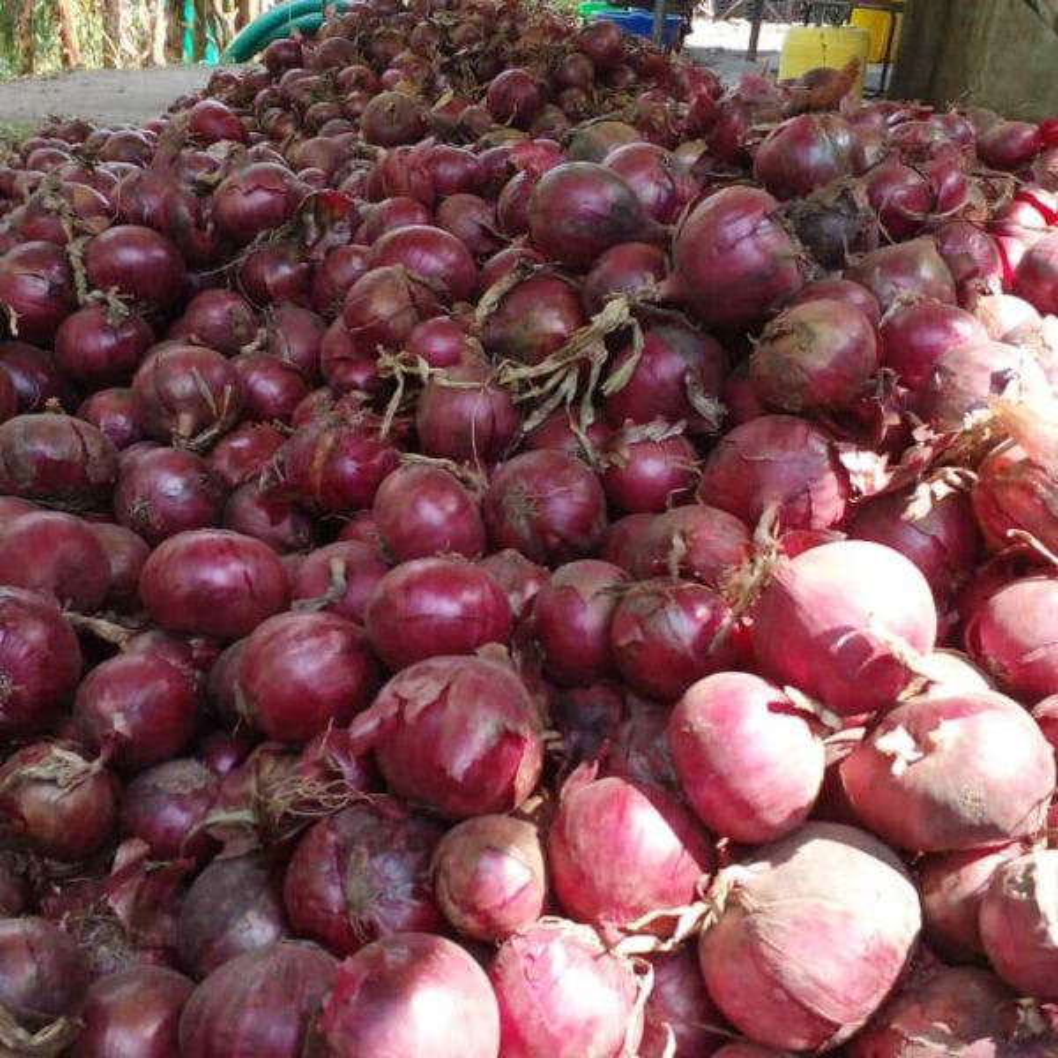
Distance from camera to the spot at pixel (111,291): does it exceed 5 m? no
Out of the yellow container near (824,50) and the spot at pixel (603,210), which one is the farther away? the yellow container near (824,50)
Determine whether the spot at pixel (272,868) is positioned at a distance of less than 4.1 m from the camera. yes
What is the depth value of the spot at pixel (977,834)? ~215.0 cm
